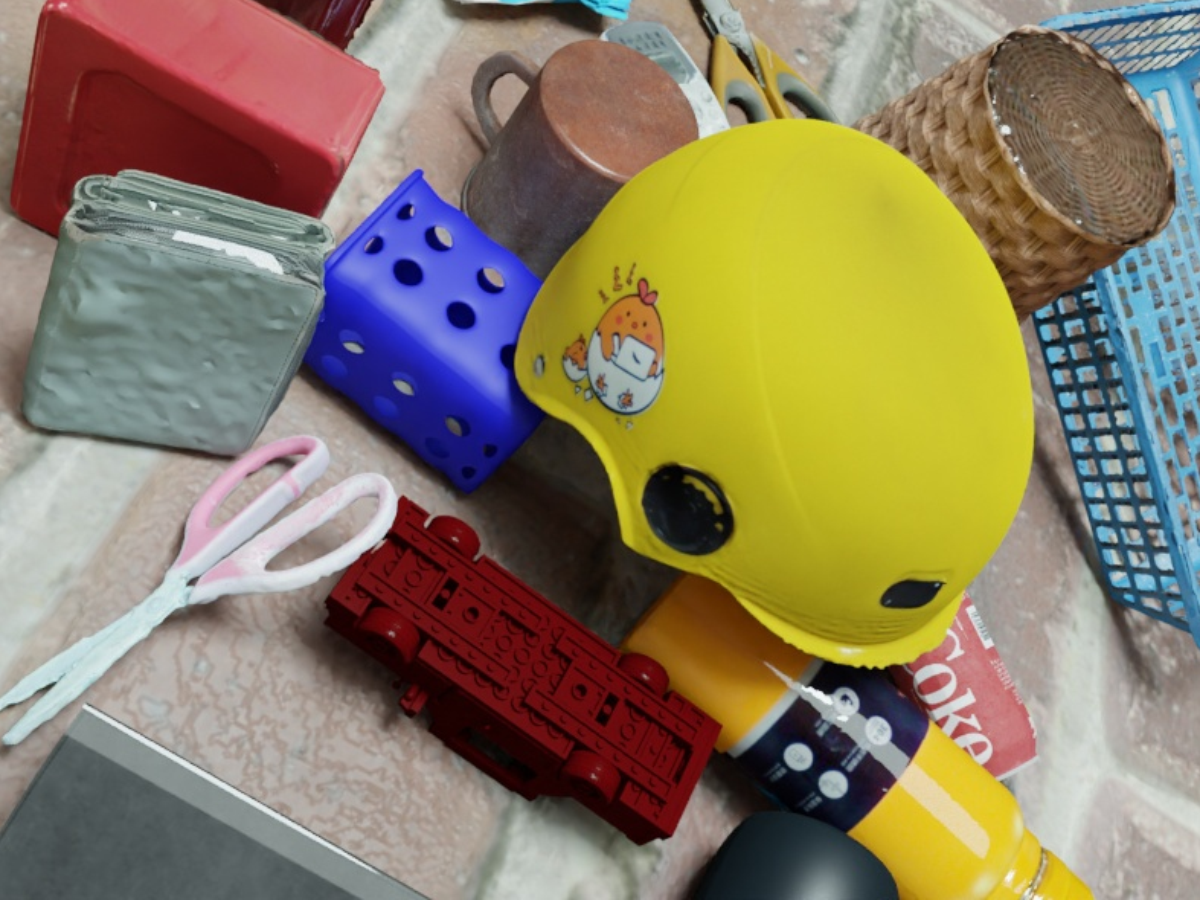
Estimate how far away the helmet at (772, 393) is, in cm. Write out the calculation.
Endpoints: (571, 244), (1018, 511)
Physical size ≈ 21.8 cm
Size in the image = √((1018 − 571)² + (511 − 244)²) = 521 px
Focal length ≈ 1400 px
Distance from the camera = focal length × physical size ÷ size in the image = 1400 × 21.8 ÷ 521 = 58.6 cm
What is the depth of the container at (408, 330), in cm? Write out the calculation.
Endpoints: (336, 246), (536, 428)
Physical size ≈ 12.4 cm
Size in the image = √((536 − 336)² + (428 − 246)²) = 270 px
Distance from the camera = focal length × physical size ÷ size in the image = 1400 × 12.4 ÷ 270 = 64.3 cm
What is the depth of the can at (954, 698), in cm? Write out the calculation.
Endpoints: (930, 651), (1034, 760)
Physical size ≈ 7.6 cm
Size in the image = √((1034 − 930)² + (760 − 651)²) = 151 px
Distance from the camera = focal length × physical size ÷ size in the image = 1400 × 7.6 ÷ 151 = 70.5 cm
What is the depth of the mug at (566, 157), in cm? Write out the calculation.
Endpoints: (467, 217), (646, 56)
Physical size ≈ 12.3 cm
Size in the image = √((646 − 467)² + (217 − 56)²) = 241 px
Distance from the camera = focal length × physical size ÷ size in the image = 1400 × 12.3 ÷ 241 = 71.5 cm
